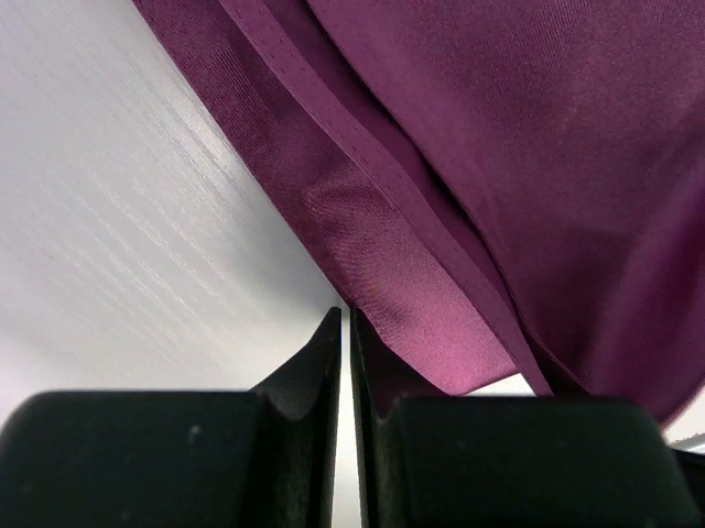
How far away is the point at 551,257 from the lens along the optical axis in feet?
0.43

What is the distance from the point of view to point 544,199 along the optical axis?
0.12m

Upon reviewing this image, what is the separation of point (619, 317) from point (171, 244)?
0.14 meters

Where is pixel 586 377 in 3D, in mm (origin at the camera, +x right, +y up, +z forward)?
(77, -37, 141)

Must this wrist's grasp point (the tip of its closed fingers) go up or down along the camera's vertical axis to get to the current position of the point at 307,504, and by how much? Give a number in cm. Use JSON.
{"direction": "down", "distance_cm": 1.8}

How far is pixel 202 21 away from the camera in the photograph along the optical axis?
0.09m

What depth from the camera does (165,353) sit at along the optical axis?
0.509 ft

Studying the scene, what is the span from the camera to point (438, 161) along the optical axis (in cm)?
11.2

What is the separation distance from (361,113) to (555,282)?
8.0 cm

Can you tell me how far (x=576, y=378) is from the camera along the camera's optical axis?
142 mm

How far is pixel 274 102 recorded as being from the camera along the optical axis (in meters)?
0.10

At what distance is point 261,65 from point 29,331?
0.12m

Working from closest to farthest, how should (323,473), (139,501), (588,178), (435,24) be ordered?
(139,501), (323,473), (435,24), (588,178)

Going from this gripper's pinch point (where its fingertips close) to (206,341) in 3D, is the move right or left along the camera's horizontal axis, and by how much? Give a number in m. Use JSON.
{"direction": "left", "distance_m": 0.049}

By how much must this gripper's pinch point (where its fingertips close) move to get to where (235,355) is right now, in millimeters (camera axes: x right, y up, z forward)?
(-40, -15, 10)

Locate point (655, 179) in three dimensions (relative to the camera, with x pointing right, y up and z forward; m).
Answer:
(0.084, 0.024, 0.118)

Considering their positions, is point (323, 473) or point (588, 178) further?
point (588, 178)

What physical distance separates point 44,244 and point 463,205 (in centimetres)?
12.2

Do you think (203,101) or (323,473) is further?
(203,101)

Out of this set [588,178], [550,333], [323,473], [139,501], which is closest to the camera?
[139,501]

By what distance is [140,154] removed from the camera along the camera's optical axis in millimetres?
114

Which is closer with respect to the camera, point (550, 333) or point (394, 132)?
point (394, 132)

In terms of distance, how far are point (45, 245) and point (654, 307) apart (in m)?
0.18

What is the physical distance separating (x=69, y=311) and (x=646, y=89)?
0.18 m

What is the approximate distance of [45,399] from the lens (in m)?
0.03

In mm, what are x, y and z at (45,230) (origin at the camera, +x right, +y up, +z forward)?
(-89, 10, 124)

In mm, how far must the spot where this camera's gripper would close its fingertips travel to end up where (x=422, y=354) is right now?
32
